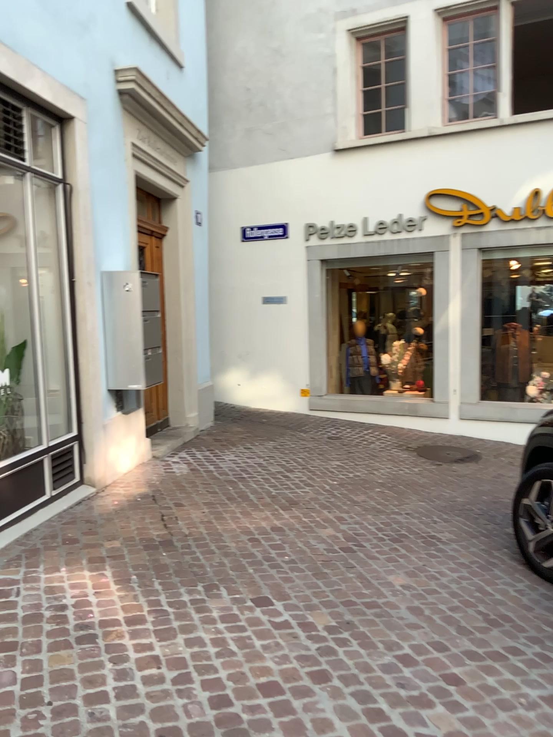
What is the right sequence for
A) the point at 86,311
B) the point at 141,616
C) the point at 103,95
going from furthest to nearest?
the point at 103,95, the point at 86,311, the point at 141,616

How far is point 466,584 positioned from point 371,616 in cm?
77

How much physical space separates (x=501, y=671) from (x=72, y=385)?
3.25 metres

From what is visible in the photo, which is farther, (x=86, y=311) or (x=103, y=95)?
(x=103, y=95)

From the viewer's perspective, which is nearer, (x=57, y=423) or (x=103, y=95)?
(x=57, y=423)

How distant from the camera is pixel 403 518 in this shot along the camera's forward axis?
4.40 meters

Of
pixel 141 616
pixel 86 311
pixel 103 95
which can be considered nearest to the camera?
pixel 141 616

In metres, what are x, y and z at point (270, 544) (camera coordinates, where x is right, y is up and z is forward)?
(-0.04, -1.08, 3.71)

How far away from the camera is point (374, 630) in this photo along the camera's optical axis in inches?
110

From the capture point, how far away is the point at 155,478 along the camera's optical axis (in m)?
4.90

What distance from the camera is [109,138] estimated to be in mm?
4902

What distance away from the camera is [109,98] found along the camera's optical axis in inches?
193

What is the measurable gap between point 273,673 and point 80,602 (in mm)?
1000

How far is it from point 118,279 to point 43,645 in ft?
9.59

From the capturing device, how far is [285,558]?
3504 mm

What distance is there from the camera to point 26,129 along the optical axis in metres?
3.87

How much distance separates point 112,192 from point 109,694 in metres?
3.86

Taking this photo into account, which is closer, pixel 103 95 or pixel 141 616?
pixel 141 616

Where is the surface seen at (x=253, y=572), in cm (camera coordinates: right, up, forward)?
(-13, -111, 327)

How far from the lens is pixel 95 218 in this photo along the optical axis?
461cm

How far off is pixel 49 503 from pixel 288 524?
5.20 feet

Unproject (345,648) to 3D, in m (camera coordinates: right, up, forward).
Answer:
(0.29, -1.21, 2.62)

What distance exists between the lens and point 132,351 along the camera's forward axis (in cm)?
482
